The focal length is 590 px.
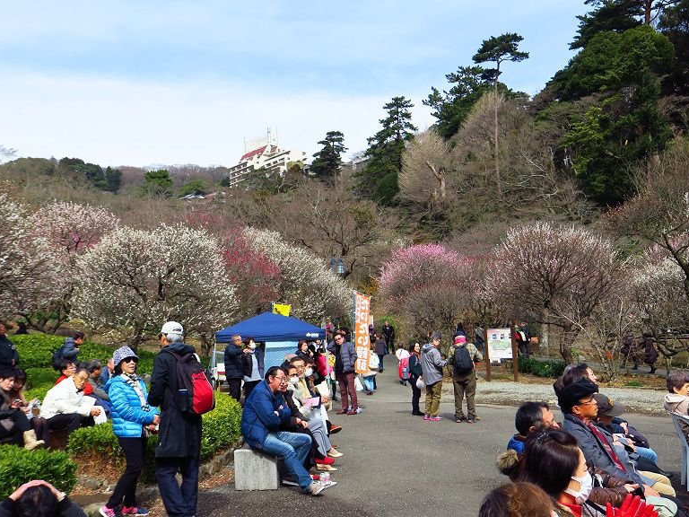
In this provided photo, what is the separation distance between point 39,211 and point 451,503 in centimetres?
3034

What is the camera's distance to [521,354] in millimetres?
26788

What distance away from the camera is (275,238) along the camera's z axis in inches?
1526

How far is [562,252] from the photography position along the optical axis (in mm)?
21788

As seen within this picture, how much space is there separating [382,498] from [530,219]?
3740cm

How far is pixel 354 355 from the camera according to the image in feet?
45.2

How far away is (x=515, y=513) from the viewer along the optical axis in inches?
94.6

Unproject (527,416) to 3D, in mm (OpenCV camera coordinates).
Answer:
(1544, 1334, 4972)

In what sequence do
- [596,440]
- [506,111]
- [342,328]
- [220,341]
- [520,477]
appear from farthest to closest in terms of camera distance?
1. [506,111]
2. [342,328]
3. [220,341]
4. [596,440]
5. [520,477]

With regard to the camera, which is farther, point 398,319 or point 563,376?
point 398,319

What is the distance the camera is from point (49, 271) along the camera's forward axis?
20436mm

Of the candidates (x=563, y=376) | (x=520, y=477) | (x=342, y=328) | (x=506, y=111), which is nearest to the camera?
(x=520, y=477)

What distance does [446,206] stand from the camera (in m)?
51.8

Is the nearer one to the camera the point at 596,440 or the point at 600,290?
the point at 596,440

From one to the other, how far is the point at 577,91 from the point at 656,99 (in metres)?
8.90

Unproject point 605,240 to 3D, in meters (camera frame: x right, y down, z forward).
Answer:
(11.65, -0.78, 26.43)

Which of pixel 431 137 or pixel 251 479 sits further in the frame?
pixel 431 137

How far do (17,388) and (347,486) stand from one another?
408 cm

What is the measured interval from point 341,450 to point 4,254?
11.2 meters

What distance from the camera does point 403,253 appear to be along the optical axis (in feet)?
129

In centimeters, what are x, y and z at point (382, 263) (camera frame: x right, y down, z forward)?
(282, 37, 4376)

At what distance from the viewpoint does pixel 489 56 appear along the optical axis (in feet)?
190

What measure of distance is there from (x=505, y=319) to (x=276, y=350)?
1486cm
